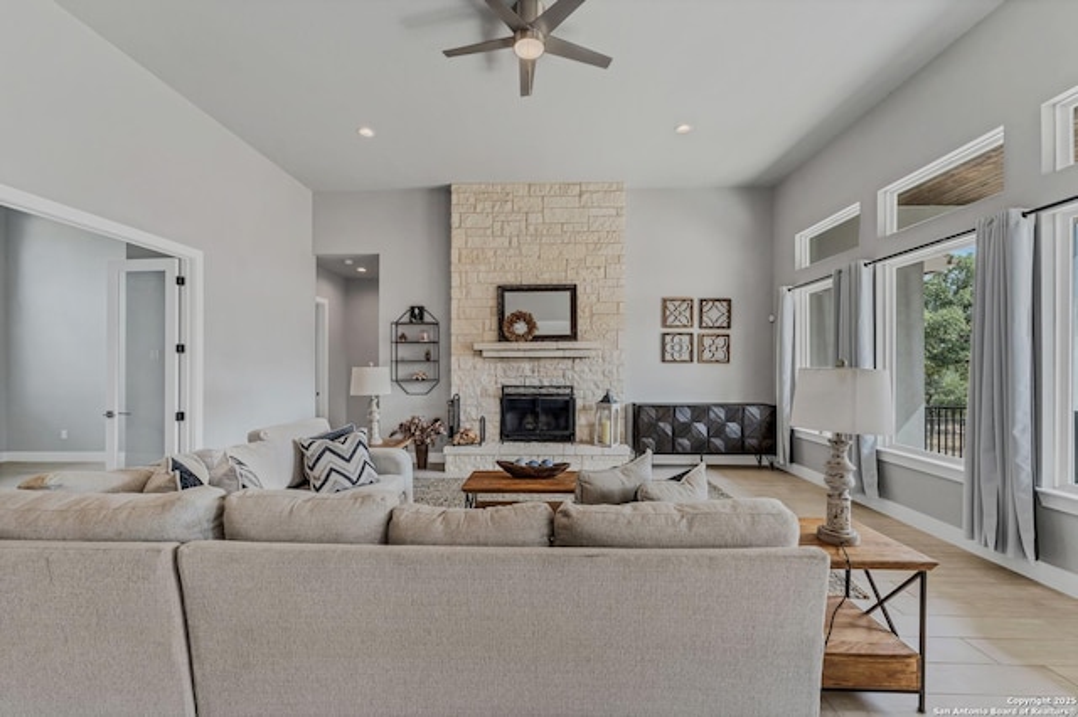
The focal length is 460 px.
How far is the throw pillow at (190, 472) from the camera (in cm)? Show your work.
Edge pixels: (168, 471), (209, 471)
Real size ≈ 17.4 cm
Size in the image = 209 - 168 = 41 px
Distance from the camera = focal length * real size / size in the image = 460 * 17.4 / 41 = 195.2 cm
